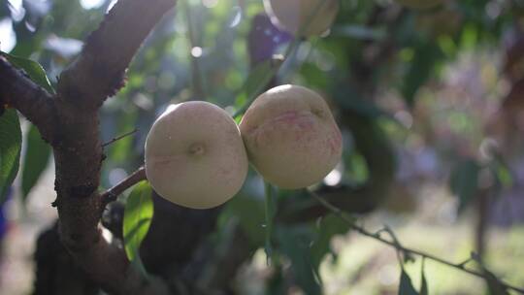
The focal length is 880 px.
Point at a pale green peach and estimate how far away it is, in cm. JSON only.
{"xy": [195, 155], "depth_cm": 55.2}
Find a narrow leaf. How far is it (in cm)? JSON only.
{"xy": [269, 219], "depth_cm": 62.4}
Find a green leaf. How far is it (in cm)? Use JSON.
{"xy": [137, 218], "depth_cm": 64.5}
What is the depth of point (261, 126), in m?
0.568
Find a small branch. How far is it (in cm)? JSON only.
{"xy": [123, 186], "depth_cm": 56.8}
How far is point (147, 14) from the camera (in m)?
0.521
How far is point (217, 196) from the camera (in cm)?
55.3
